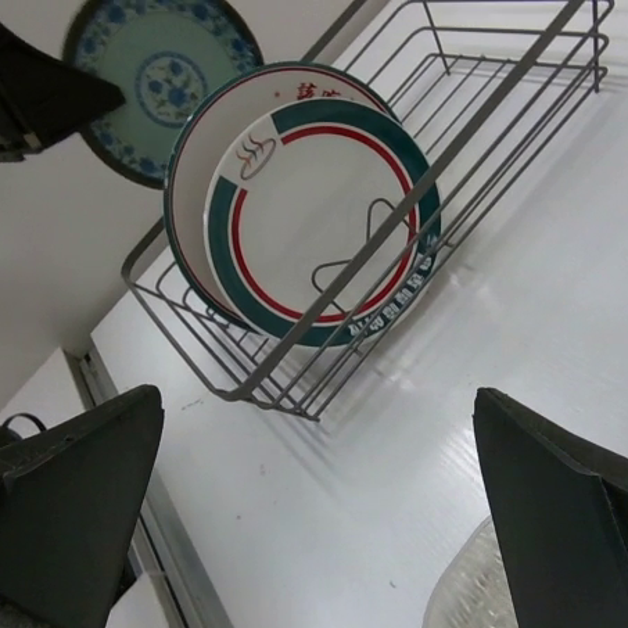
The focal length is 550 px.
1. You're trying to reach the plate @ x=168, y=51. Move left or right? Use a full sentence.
With respect to the fingers, the plate @ x=168, y=51 is located on the left.
